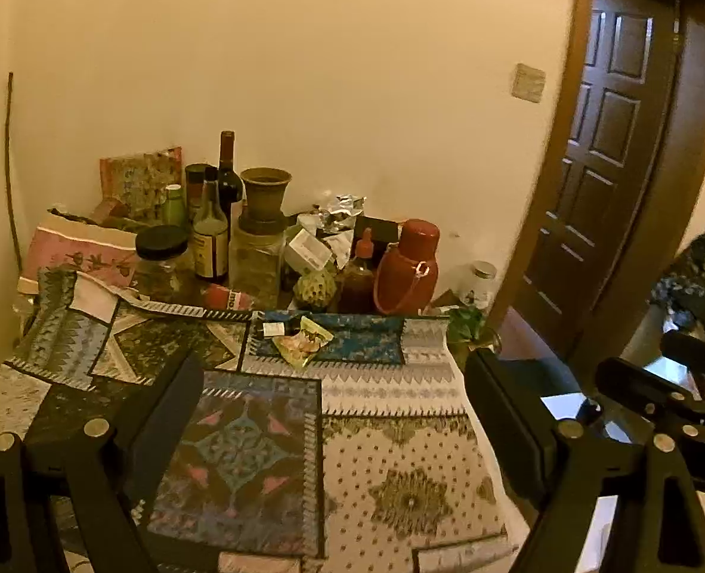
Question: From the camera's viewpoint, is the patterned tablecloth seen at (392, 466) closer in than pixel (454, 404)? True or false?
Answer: true

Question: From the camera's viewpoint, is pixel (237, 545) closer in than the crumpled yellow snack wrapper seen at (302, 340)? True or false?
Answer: true

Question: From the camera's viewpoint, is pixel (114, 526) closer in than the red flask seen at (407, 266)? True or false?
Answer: true

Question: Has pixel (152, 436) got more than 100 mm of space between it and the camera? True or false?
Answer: false

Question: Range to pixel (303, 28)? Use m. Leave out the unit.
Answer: 0.621

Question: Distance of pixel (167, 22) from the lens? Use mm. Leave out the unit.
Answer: 566

